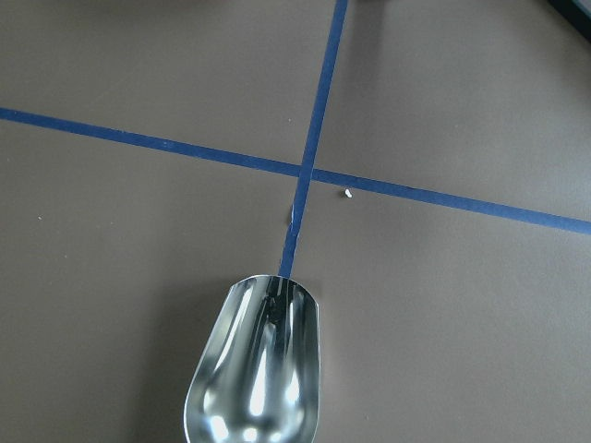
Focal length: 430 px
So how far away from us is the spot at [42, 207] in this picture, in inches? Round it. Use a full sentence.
From the viewpoint of this photo, the spot at [42, 207] is 14 inches away.

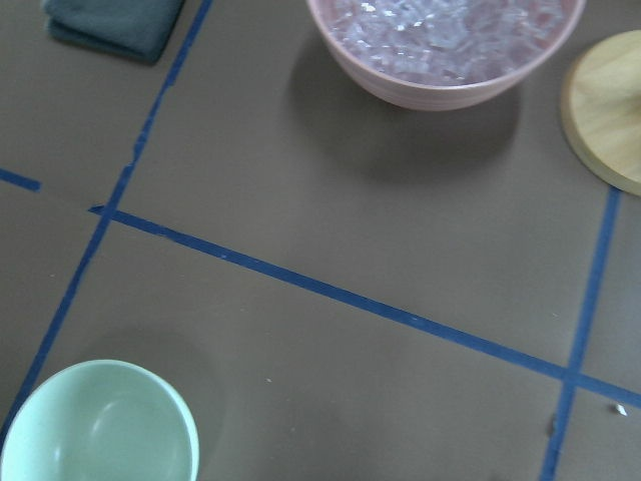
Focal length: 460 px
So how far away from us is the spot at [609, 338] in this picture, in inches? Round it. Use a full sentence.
From the viewpoint of this photo, the spot at [609, 338] is 14 inches away.

